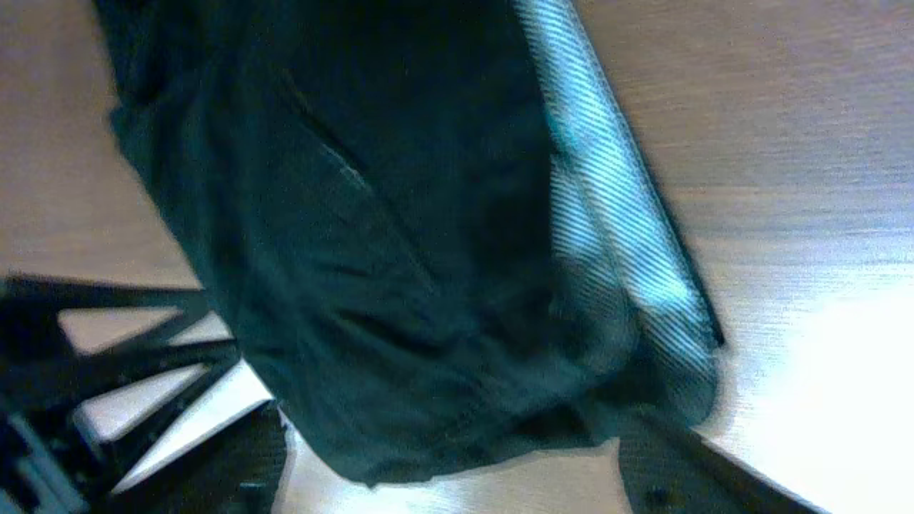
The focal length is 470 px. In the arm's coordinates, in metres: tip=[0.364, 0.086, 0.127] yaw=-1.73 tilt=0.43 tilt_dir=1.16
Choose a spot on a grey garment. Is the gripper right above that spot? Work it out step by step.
Grey garment: at (623, 261)
Where the gripper would land: (571, 253)
Gap right in the image: about 0.022 m
Gap up in the image: about 0.001 m
Image right, in the arm's axes = (cos(yaw), sin(yaw)) = (cos(-1.73), sin(-1.73)) = (-0.159, -0.987)
Image up, in the arm's axes = (-sin(yaw), cos(yaw)) = (0.987, -0.159)
Move = gap right * image right + gap up * image up = 0.022 * (-0.159, -0.987) + 0.001 * (0.987, -0.159) = (-0.003, -0.022) m
Target = tip + move = (0.364, 0.086) + (-0.003, -0.022) = (0.361, 0.064) m
Distance to move = sqrt((-0.003)^2 + (-0.022)^2) = 0.022 m
Lined up (within 0.02 m)? 0.022 >= 0.02, so no
